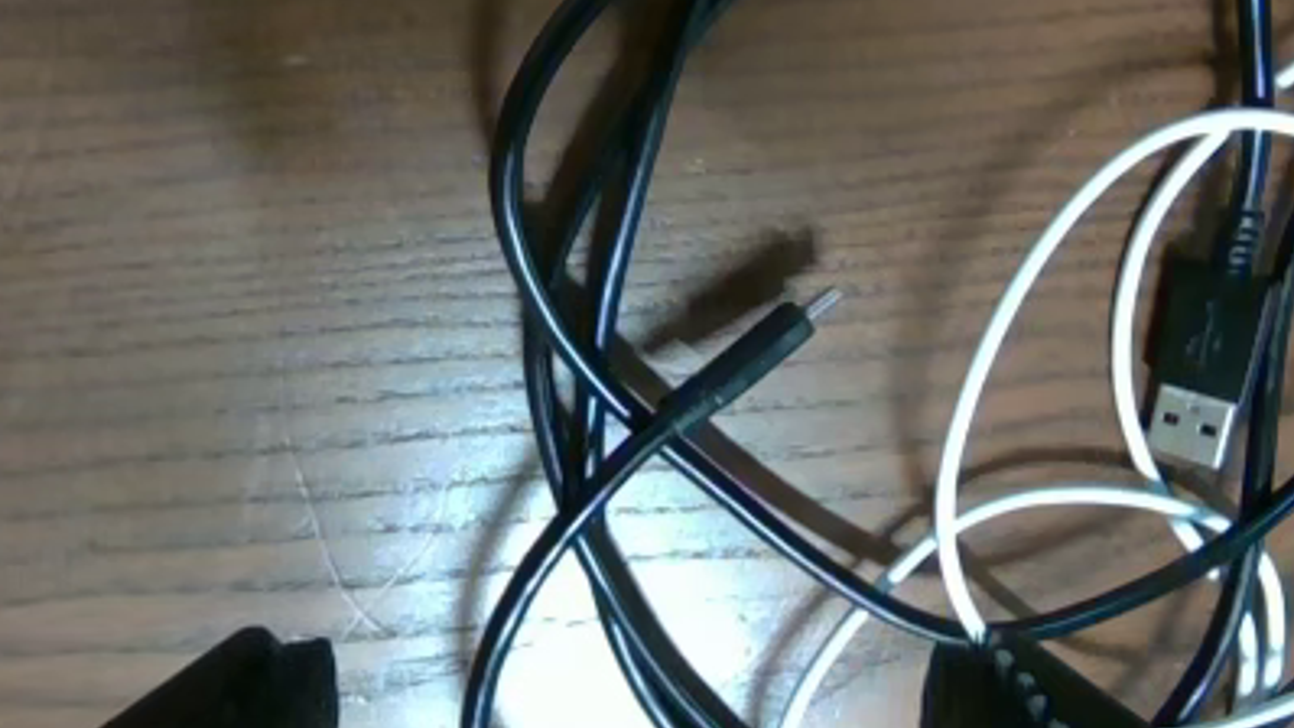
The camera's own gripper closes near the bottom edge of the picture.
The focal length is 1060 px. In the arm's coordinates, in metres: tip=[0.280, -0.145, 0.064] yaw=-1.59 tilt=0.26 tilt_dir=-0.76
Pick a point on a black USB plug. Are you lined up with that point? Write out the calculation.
Black USB plug: at (1217, 300)
Where the gripper would land: (547, 417)
Error right in the image ≈ 0.111 m
Error up in the image ≈ 0.017 m
Image right, in the arm's axes = (cos(yaw), sin(yaw)) = (cos(-1.59), sin(-1.59)) = (-0.019, -1.000)
Image up, in the arm's axes = (-sin(yaw), cos(yaw)) = (1.000, -0.019)
Move = error right · image right + error up · image up = 0.111 · (-0.019, -1.000) + 0.017 · (1.000, -0.019) = (0.015, -0.111) m
New position = tip + move = (0.280, -0.145) + (0.015, -0.111) = (0.295, -0.256) m
Distance to move = √(0.015² + (-0.111)²) = 0.112 m
Lined up (within 0.02 m)? 0.112 ≥ 0.02, so no
